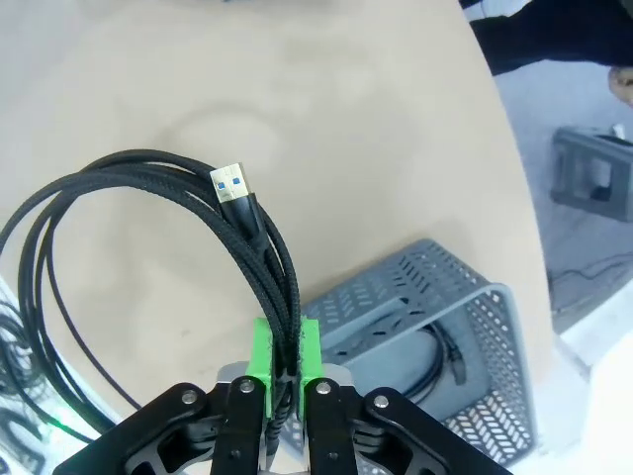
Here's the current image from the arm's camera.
So how far away from us is the point at (335,102) in this picture? Give it in cm. Digits only.
Answer: 30.1
So how far away from us is the point at (81,57) in this picture? Give it in cm. Digits only.
Answer: 25.6
So how far away from us is the point at (341,111) in this picture? Give it in cm. Digits only.
Answer: 30.4
So how far away from us is the point at (52,74) in this picture? Give it in cm. Digits only.
Answer: 25.7
So how far away from us is the point at (601,269) in this picture? Give it in cm. Digits only.
Answer: 145.8
So how far away from us is the point at (86,119) in this picture? Give it in cm. Digits only.
Answer: 27.9
